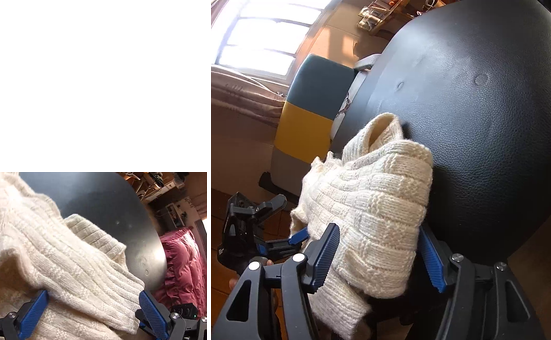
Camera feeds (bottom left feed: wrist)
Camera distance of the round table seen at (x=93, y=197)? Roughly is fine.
~0.31m
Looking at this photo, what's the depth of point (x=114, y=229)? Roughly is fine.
~0.33m
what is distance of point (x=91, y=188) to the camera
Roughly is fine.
~0.32m
